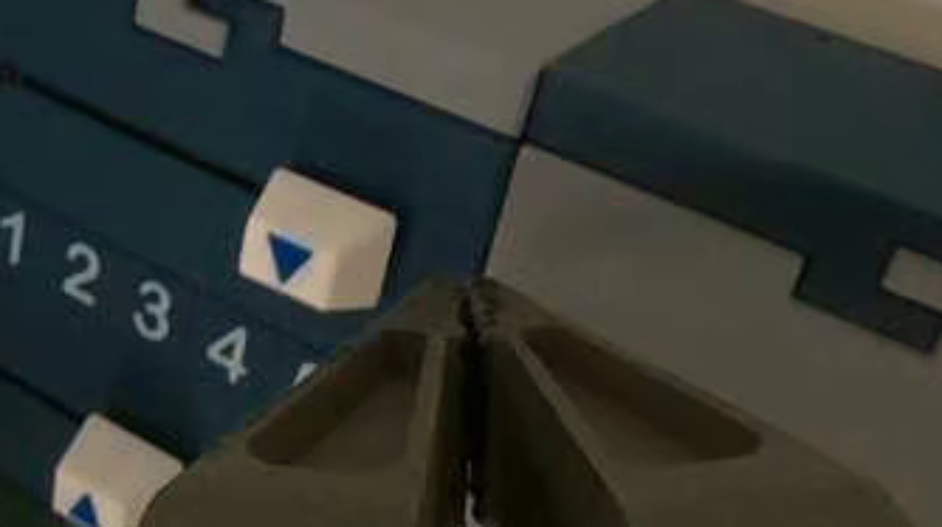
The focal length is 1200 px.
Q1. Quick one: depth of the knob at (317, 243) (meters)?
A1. It's roughly 0.157 meters from the lens.

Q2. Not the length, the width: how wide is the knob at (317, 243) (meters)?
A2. Approximately 0.020 meters.

